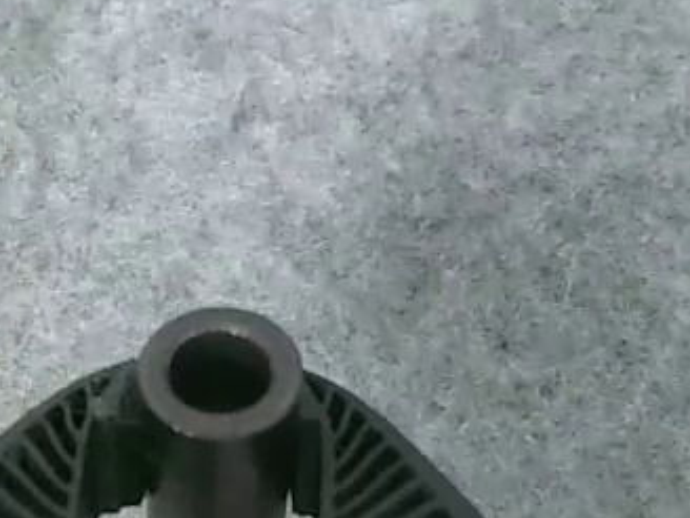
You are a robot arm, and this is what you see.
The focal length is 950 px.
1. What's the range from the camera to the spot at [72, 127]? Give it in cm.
Approx. 23.9 cm.
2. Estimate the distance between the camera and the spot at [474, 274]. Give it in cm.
Approx. 22.0 cm.
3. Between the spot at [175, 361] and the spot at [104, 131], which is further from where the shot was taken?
The spot at [104, 131].
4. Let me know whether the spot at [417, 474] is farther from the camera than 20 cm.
No.
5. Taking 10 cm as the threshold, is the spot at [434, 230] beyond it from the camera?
Yes.
